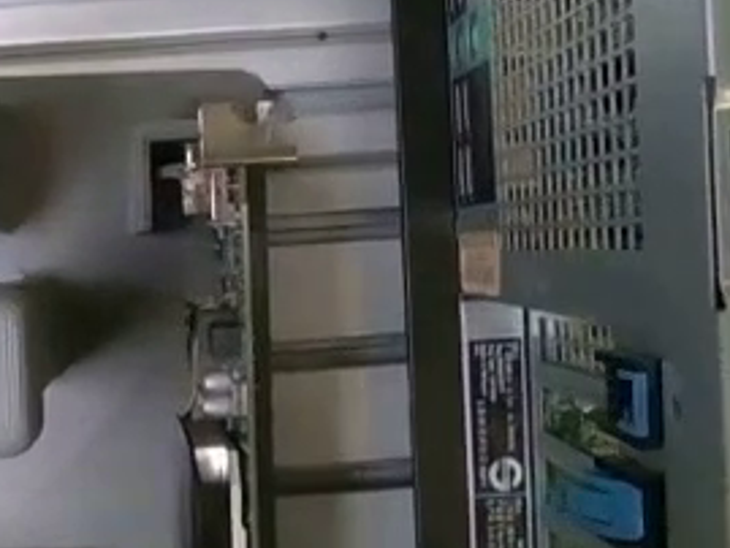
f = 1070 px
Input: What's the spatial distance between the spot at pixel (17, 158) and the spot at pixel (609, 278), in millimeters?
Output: Around 179 millimeters.
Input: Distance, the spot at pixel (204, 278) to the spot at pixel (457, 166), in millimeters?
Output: Around 82 millimeters.
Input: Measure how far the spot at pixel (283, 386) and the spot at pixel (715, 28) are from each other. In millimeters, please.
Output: Around 192 millimeters.
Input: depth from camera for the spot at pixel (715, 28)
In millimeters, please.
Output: Around 174 millimeters.
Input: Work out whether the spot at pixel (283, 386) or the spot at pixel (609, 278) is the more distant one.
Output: The spot at pixel (283, 386).
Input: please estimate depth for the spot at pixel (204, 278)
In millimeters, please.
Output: Around 320 millimeters.
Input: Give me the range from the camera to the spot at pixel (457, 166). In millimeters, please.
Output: Around 324 millimeters.
